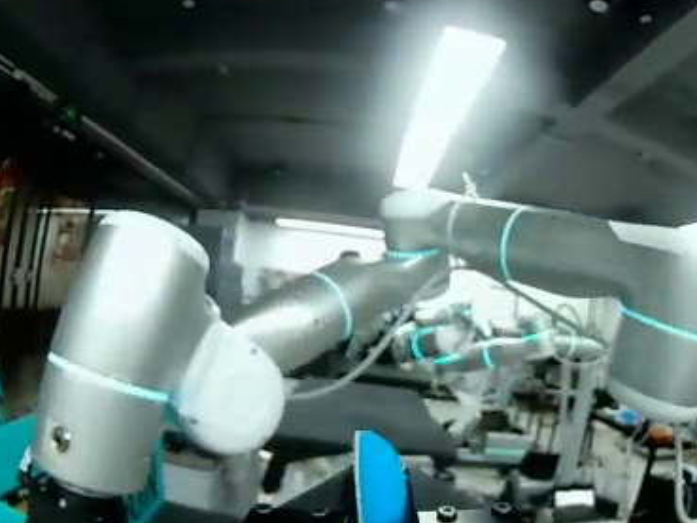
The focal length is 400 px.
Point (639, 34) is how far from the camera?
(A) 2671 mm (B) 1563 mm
B
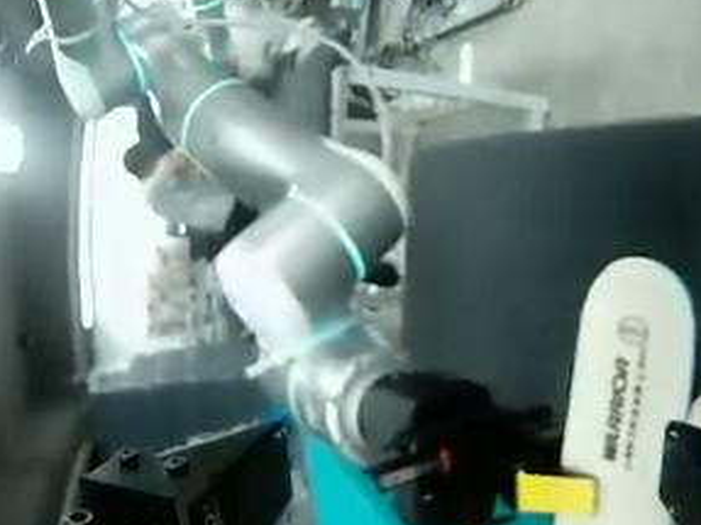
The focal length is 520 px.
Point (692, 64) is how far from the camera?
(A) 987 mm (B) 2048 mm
A
